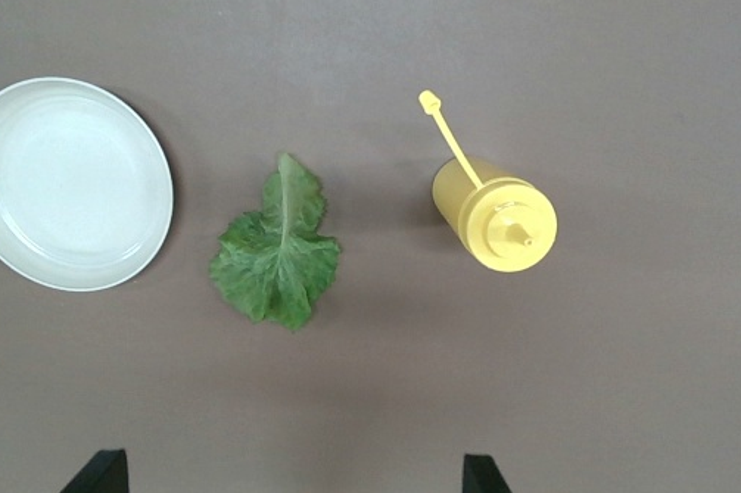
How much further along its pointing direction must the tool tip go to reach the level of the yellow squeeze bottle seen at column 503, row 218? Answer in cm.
Approximately 21.9 cm
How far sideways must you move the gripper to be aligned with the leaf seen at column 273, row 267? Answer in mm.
47 mm left
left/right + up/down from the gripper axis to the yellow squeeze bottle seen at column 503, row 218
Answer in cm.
12.2 cm right / 6.3 cm up
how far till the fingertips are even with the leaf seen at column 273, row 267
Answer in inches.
Approximately 15.3 in
